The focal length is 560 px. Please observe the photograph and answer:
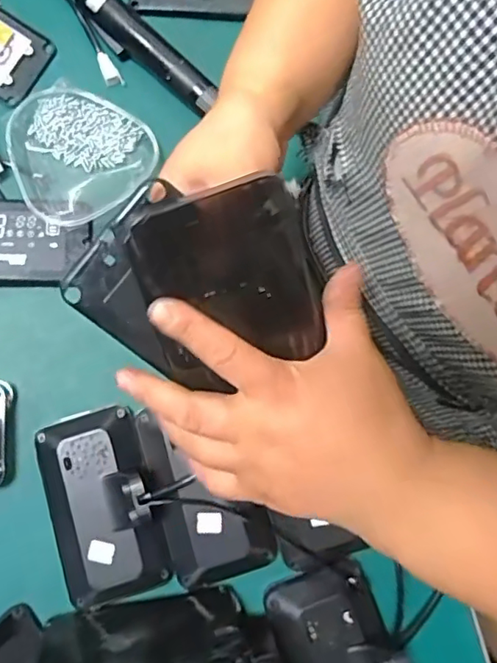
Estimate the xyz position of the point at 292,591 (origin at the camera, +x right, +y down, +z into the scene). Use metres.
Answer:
(0.034, 0.218, 0.525)

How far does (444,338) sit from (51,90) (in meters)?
0.449

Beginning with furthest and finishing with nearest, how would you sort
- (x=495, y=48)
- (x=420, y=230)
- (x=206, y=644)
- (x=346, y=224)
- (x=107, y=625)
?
(x=206, y=644) → (x=107, y=625) → (x=346, y=224) → (x=420, y=230) → (x=495, y=48)

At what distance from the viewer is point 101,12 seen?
0.537 m

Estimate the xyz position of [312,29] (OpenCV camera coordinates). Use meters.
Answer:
(0.037, -0.176, 0.311)

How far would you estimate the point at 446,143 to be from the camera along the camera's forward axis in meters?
0.256

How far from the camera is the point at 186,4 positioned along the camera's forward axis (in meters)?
0.574

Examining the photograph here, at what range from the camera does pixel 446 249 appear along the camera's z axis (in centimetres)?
28.6

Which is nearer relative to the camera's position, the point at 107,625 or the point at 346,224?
the point at 346,224

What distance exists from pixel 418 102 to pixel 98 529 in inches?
16.71

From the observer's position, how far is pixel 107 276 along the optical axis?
297 mm

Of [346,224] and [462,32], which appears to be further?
[346,224]

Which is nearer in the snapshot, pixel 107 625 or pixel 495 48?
pixel 495 48

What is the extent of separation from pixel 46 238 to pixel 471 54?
417 millimetres

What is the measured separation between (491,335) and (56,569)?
0.427 metres

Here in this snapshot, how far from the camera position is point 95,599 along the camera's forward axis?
505mm

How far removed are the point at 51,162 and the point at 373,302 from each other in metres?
0.362

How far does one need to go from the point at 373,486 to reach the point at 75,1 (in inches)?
21.64

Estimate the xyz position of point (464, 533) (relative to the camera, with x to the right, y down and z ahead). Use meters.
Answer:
(0.102, 0.094, 0.301)

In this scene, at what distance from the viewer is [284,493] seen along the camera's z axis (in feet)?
1.035

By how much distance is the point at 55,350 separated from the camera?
1.722 feet

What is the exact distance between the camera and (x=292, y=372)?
30.7 centimetres

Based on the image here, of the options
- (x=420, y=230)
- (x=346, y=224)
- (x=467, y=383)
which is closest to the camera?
(x=420, y=230)
